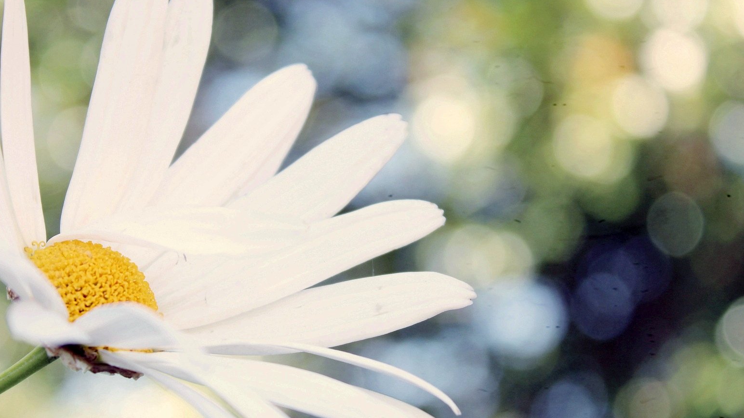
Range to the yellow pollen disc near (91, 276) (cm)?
12.8 cm.
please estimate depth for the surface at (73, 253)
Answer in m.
0.130 m.
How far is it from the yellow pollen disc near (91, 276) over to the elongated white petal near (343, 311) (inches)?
1.0 in.
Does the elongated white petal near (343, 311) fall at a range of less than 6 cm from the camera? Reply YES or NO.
NO.
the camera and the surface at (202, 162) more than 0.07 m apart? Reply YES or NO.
YES.
